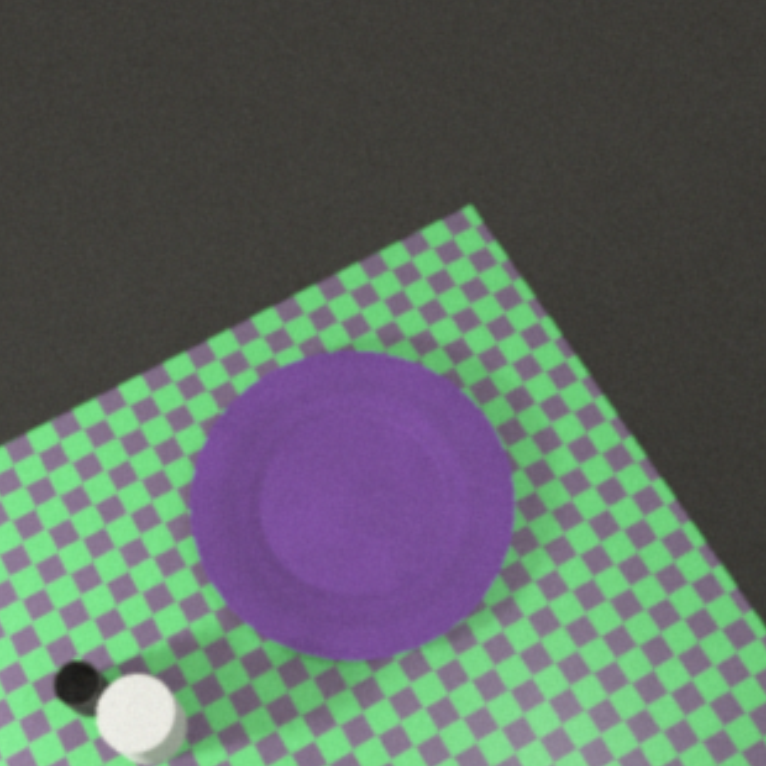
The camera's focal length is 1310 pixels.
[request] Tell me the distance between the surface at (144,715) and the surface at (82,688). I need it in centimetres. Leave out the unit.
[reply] 8.0
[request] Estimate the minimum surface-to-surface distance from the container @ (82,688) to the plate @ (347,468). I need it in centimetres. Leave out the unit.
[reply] 9.6
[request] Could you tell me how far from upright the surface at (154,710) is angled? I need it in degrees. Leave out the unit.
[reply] 90
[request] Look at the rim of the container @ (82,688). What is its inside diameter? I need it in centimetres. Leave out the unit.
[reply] 3.0
